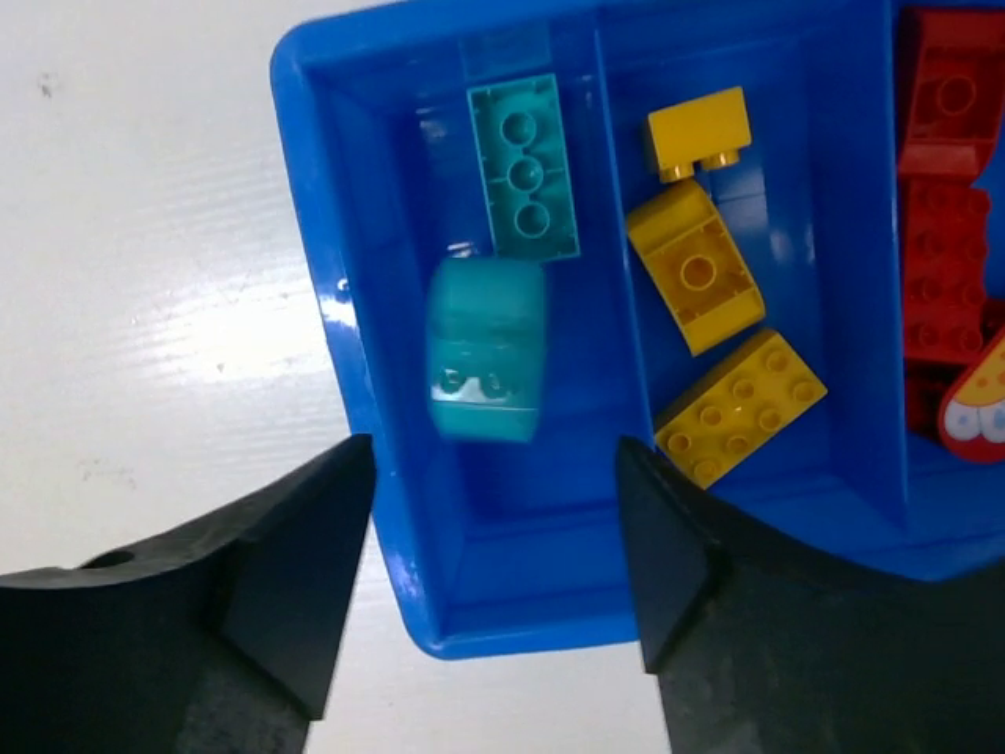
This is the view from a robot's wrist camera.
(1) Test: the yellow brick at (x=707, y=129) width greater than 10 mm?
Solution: yes
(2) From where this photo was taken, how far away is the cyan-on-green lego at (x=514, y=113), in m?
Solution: 0.214
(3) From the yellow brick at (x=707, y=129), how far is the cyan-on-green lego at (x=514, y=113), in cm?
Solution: 6.7
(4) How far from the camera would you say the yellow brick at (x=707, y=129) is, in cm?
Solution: 20.9
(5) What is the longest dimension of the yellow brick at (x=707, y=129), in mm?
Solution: 34
